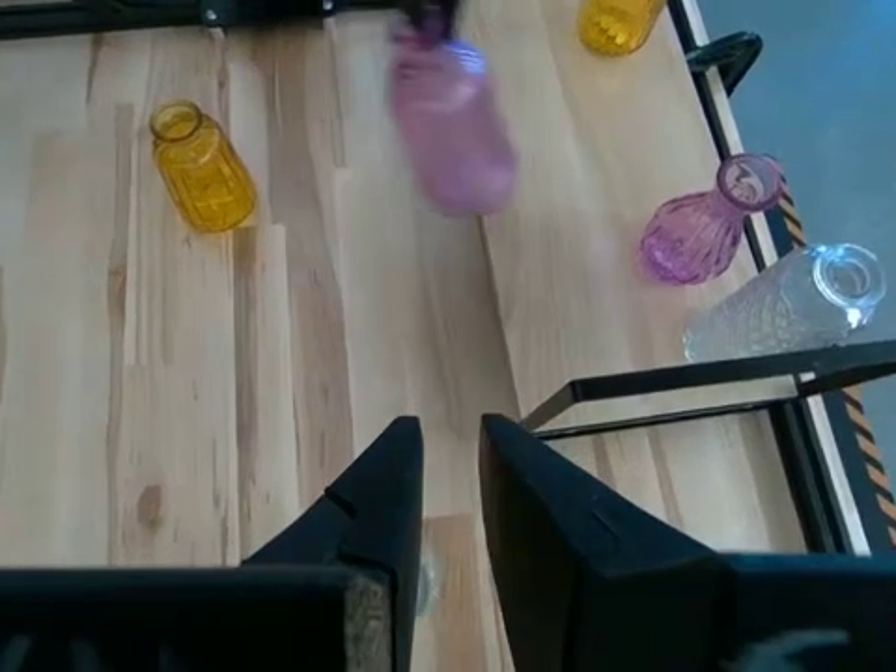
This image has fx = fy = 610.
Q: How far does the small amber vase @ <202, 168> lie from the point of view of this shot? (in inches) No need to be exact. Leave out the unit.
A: 17
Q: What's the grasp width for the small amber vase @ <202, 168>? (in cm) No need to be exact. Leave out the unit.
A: 6
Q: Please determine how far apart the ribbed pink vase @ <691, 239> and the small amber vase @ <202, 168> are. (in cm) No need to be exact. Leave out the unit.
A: 34
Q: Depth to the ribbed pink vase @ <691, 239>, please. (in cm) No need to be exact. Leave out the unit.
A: 39
